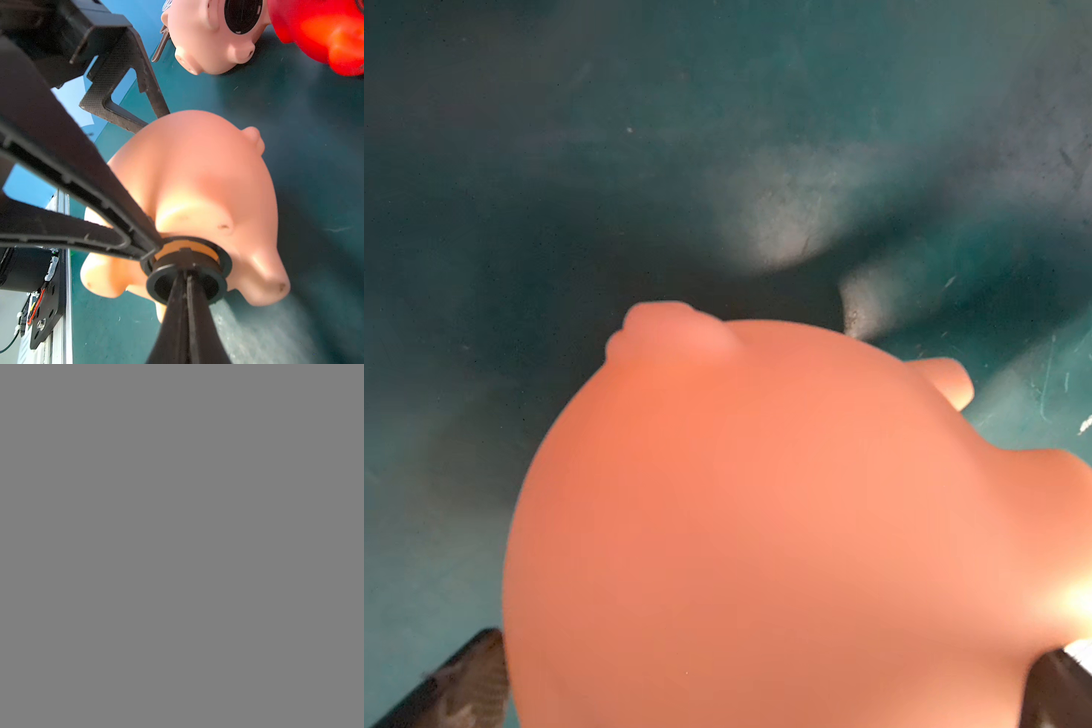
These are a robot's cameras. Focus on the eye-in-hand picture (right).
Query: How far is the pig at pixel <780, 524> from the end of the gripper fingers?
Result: 28 millimeters.
